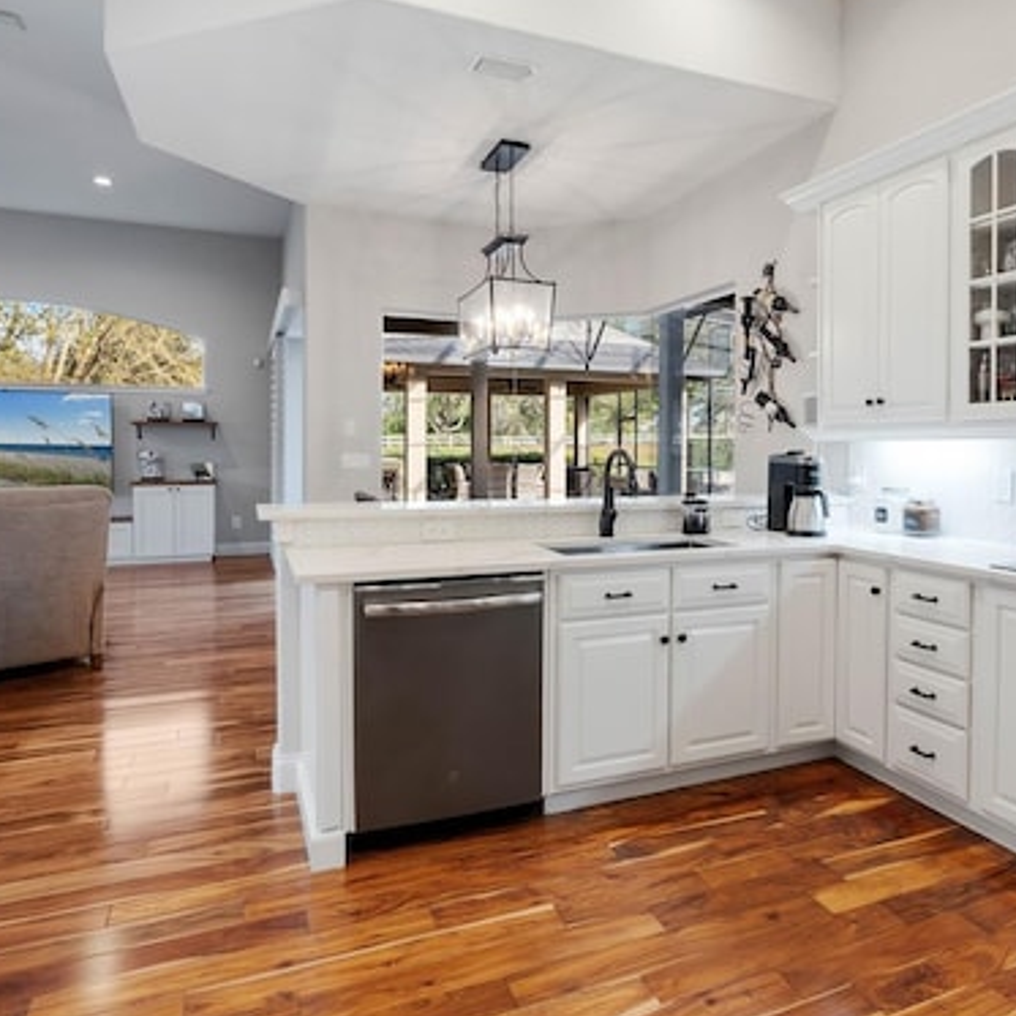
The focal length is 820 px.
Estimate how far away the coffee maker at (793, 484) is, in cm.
364.6
